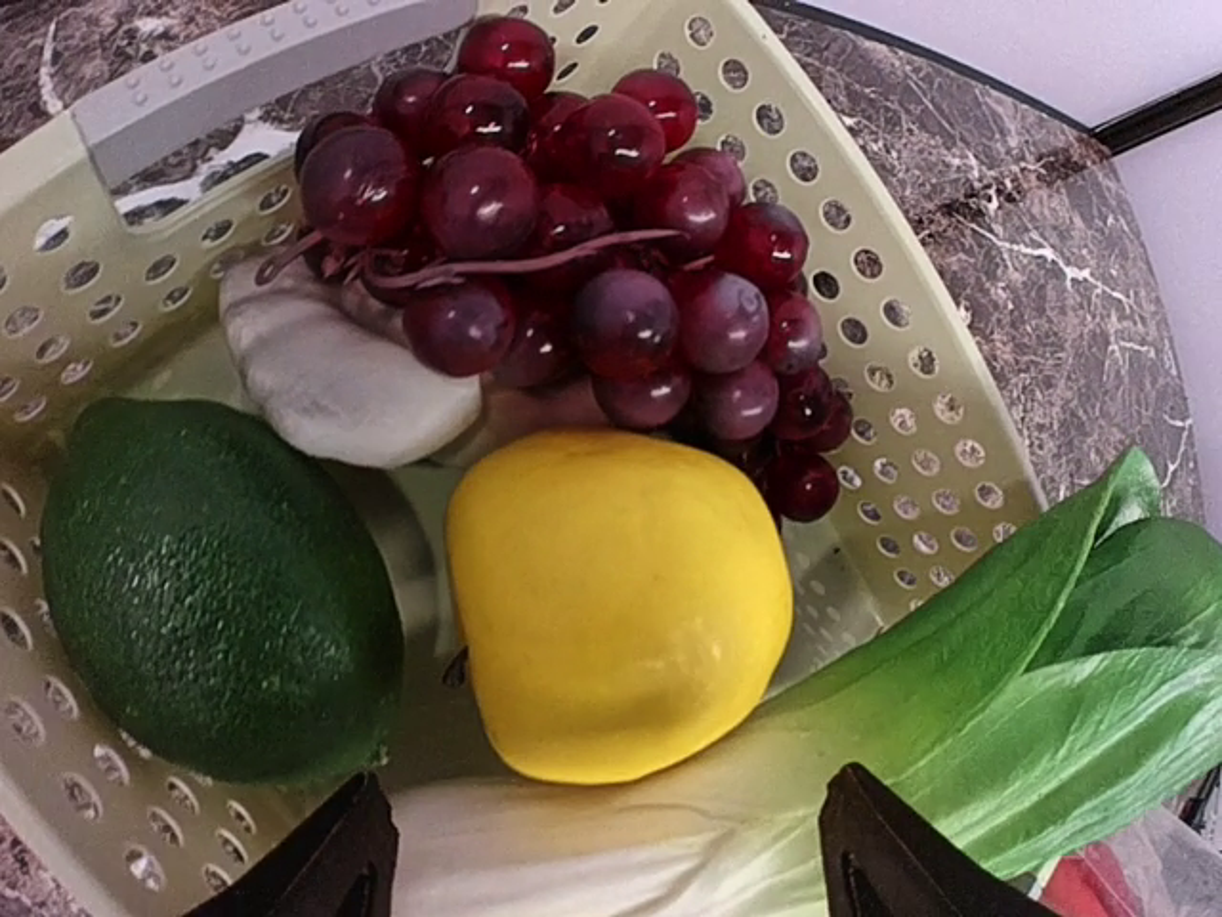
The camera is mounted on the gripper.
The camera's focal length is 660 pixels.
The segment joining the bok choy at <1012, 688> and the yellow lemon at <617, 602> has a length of 0.08 meters.
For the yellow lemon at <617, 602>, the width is 0.06 meters.
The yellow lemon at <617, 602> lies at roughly 0.11 meters from the camera.
